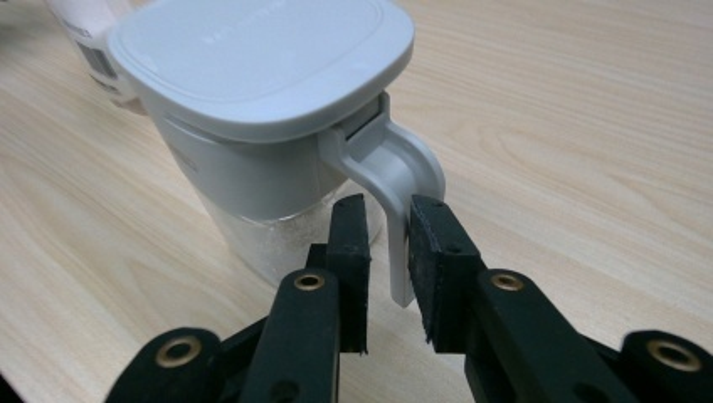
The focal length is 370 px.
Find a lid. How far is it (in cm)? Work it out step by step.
Position in the image: (271, 66)
Opposite edges: (126, 71), (399, 71)
Size in the image = 399 - 126 = 273 px
Real size ≈ 7.4 cm
Depth = focal length * real size / size in the image = 370 * 7.4 / 273 = 10.0 cm
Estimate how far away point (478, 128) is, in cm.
24.5
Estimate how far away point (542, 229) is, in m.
0.196
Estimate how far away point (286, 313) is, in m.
0.062
